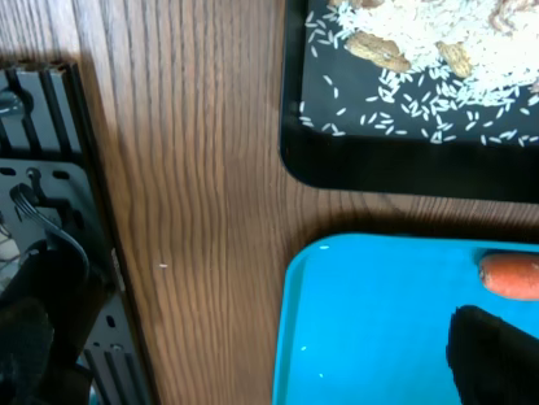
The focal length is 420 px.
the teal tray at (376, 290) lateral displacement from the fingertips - Right by 9.6 cm
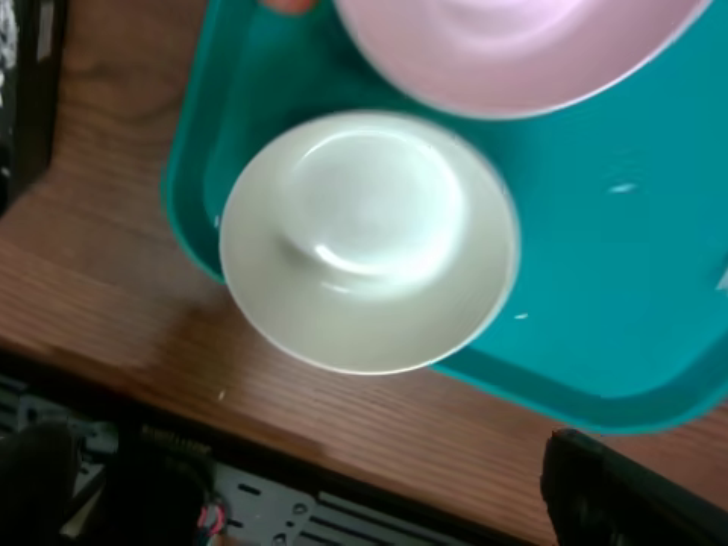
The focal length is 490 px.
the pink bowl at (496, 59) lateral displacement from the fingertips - Right by 7.0 cm
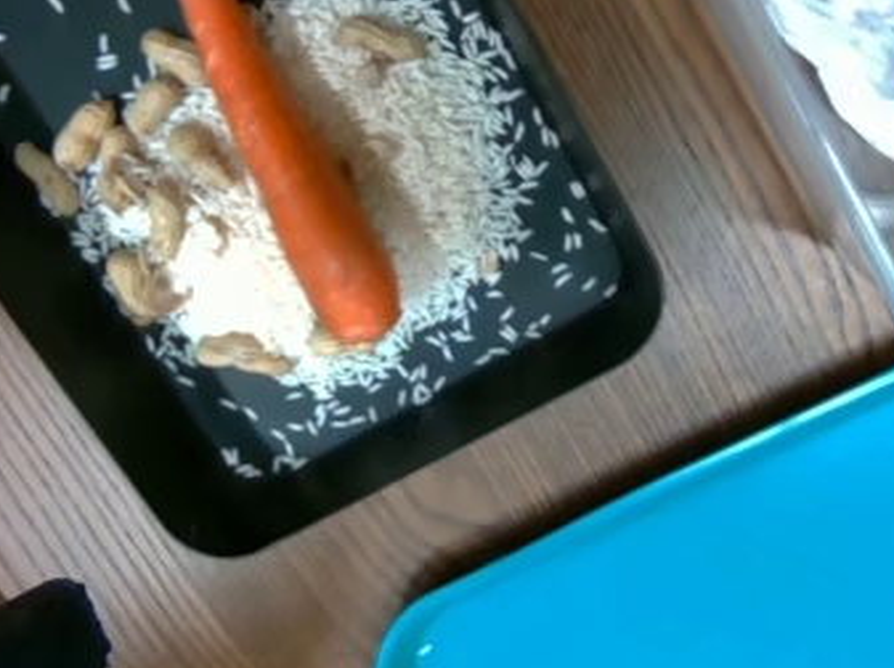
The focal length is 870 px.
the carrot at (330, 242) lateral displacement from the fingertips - Left by 5.5 cm
